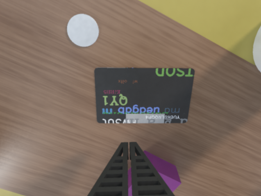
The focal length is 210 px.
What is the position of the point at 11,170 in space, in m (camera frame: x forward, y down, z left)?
(0.219, 0.076, 0.124)

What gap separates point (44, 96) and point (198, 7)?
147mm

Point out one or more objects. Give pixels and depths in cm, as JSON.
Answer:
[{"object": "coin", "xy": [82, 30], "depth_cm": 16.3}, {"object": "card", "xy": [143, 95], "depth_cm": 18.8}]

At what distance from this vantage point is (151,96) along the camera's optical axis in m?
0.189

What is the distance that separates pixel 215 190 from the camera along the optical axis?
0.791ft

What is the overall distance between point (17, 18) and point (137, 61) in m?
0.097

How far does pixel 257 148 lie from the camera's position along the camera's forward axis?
0.218m

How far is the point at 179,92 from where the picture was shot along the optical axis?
0.618 ft

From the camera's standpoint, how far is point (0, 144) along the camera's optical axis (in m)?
0.205

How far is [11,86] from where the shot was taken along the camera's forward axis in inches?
7.13

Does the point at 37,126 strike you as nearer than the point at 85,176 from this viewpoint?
Yes

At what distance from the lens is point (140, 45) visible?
0.171 metres

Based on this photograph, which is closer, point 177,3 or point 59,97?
point 177,3

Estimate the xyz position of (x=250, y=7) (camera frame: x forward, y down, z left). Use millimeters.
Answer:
(162, -70, -93)

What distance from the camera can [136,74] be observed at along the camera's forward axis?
18.0 cm

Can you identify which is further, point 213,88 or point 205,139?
point 205,139

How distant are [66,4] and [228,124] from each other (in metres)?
0.179

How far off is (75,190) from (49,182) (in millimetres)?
29
